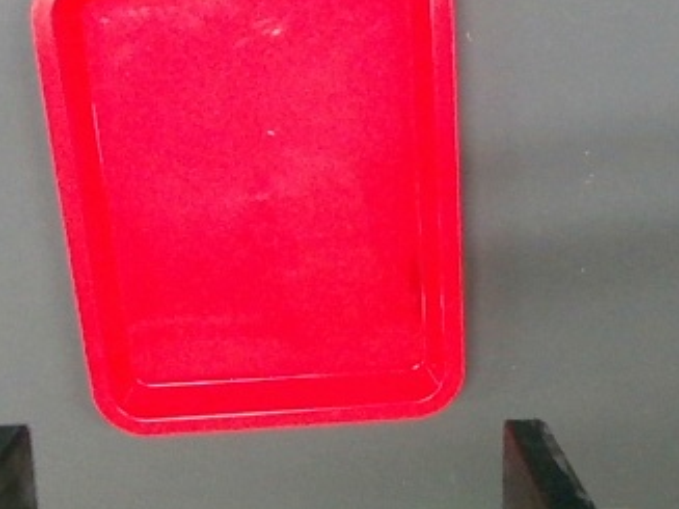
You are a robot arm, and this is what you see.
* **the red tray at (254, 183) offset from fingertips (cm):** left by 4, up by 2, forward by 40
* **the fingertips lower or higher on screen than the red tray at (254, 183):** lower
